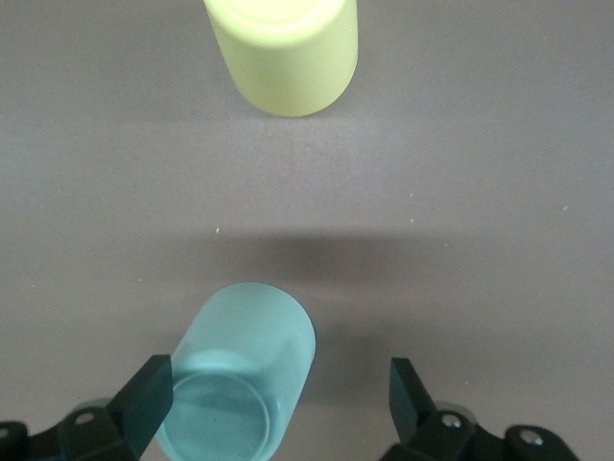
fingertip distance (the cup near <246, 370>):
24 millimeters.
